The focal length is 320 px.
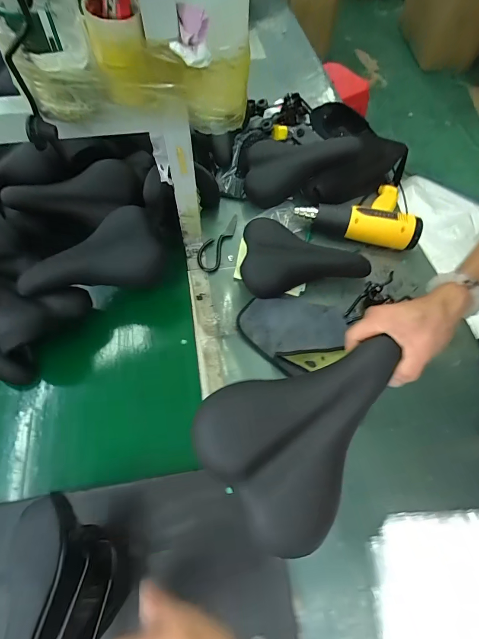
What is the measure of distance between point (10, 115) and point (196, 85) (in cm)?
24.4

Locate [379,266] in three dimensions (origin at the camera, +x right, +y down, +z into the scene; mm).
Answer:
(303, -113, 696)

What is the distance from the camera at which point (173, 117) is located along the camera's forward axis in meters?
0.456

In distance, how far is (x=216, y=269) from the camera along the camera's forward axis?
684 millimetres

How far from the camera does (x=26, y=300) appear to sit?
539 millimetres

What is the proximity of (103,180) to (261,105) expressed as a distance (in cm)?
57.3

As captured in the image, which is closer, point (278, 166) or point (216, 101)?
point (216, 101)

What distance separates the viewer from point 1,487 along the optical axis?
1.643ft

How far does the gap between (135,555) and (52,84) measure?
0.600 metres

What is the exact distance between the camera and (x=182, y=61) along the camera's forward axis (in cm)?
38.1

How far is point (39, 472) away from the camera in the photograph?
50.9 centimetres

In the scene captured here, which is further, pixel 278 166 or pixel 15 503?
pixel 278 166

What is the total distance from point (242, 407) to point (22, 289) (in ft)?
1.558

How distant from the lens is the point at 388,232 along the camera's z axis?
2.231 feet

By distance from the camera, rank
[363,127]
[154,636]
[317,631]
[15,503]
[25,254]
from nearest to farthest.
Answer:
1. [154,636]
2. [317,631]
3. [15,503]
4. [25,254]
5. [363,127]

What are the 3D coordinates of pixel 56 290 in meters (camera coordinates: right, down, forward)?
(-0.318, -0.050, 0.560)

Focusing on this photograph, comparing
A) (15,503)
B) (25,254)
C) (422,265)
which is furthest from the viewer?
(422,265)

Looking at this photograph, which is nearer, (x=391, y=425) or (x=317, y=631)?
(x=317, y=631)

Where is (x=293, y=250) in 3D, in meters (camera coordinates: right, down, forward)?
(0.105, -0.135, 0.629)

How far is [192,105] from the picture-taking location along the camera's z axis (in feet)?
1.453

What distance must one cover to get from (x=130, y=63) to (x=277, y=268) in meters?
0.369

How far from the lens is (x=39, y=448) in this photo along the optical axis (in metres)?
0.522

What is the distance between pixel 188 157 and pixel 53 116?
0.199 m
